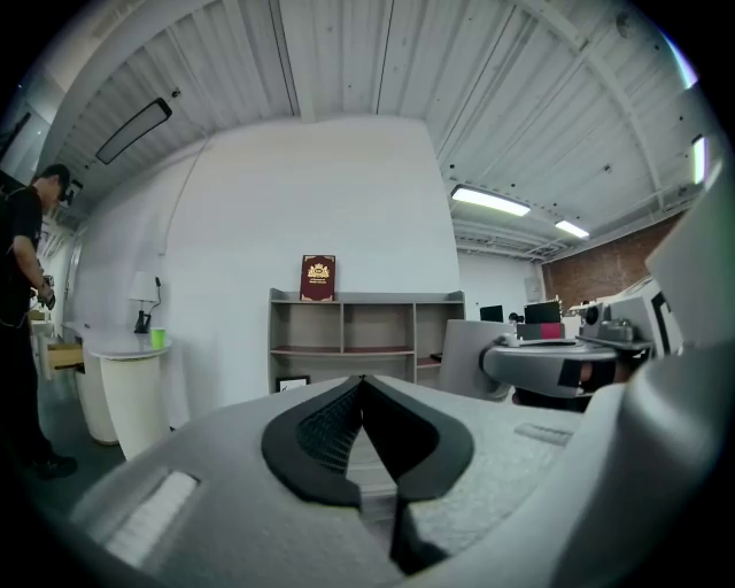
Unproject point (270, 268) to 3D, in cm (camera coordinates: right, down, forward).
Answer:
(-49.7, -12.5, 82.9)

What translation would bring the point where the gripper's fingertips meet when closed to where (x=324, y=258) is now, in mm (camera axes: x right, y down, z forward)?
(-205, -210, 685)

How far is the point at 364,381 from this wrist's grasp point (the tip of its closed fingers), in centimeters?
1.4

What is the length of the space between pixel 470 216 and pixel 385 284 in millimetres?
2850

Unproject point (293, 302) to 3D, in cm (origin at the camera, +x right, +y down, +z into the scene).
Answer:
(-30.3, 4.3, 68.8)

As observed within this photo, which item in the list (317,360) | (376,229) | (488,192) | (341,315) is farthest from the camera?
(488,192)

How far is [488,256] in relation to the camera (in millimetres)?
4041

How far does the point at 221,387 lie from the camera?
704 millimetres

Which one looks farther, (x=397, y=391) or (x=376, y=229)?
(x=376, y=229)

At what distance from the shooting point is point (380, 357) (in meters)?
0.803

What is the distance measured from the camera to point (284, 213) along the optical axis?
88.3 cm

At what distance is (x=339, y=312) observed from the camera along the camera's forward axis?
2.719 feet

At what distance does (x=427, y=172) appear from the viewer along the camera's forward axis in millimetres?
1019

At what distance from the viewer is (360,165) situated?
97.6 centimetres

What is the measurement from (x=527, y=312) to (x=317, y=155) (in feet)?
11.007

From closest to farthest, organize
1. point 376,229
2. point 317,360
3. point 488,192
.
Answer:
point 317,360 → point 376,229 → point 488,192

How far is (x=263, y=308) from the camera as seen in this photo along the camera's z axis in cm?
79.5

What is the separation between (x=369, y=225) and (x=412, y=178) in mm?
485

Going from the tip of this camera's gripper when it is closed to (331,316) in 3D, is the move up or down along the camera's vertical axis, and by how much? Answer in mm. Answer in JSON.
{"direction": "down", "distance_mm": 64}

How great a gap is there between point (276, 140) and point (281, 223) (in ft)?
2.633

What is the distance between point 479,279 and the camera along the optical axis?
3.910m

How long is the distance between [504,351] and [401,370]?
0.777 meters

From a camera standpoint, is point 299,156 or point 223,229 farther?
point 299,156

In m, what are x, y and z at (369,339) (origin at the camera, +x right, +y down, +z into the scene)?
(0.014, 0.227, 0.816)

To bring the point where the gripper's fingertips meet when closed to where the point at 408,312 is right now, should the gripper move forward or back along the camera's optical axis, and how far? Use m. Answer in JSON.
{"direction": "forward", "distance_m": 0.689}

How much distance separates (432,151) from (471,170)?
3.726ft
